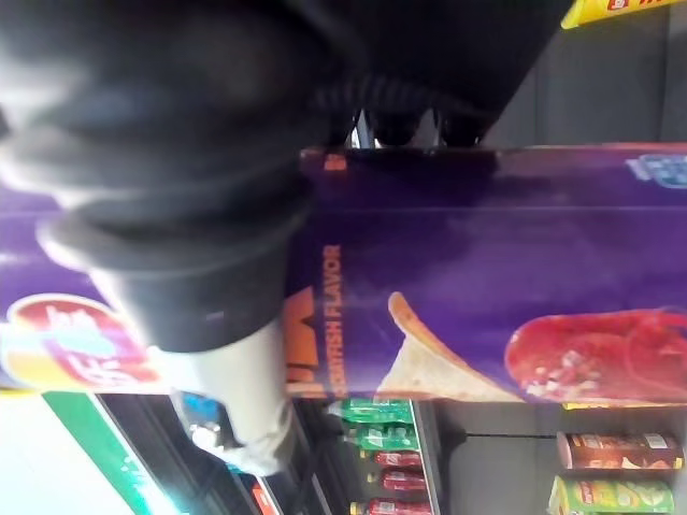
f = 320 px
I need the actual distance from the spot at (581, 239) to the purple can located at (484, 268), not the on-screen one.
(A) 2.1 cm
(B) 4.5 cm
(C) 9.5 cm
(A) 2.1 cm
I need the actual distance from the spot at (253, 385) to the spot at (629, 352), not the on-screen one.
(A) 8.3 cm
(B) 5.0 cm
(A) 8.3 cm
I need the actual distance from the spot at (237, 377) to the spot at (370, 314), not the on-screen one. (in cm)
3.1 cm.
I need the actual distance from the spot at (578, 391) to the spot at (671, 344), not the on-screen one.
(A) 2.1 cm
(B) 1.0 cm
(A) 2.1 cm
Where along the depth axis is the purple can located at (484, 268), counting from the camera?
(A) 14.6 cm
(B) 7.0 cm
(B) 7.0 cm
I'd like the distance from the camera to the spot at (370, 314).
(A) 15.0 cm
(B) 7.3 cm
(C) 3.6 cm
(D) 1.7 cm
(B) 7.3 cm
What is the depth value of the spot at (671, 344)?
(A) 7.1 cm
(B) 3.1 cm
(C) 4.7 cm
(A) 7.1 cm
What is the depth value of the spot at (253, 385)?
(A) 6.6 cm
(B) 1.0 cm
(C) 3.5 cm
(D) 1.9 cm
(A) 6.6 cm
